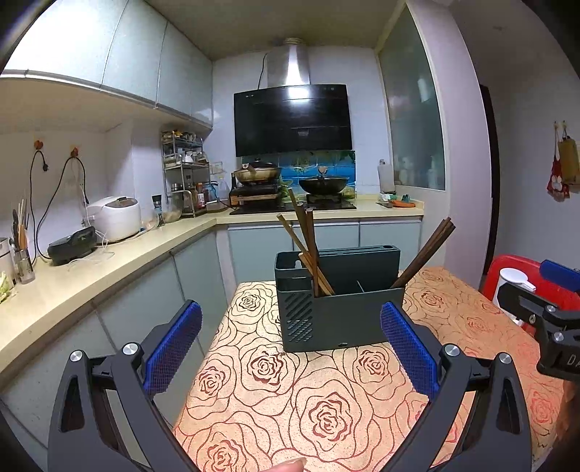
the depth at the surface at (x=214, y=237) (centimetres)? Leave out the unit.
124.2
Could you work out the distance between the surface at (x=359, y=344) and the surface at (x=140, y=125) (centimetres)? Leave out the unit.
145.7
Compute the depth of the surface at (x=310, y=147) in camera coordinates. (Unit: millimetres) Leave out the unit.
1490
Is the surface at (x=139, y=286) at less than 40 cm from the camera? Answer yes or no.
No
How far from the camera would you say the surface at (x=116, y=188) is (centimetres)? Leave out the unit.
99.1
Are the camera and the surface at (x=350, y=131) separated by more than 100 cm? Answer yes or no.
Yes
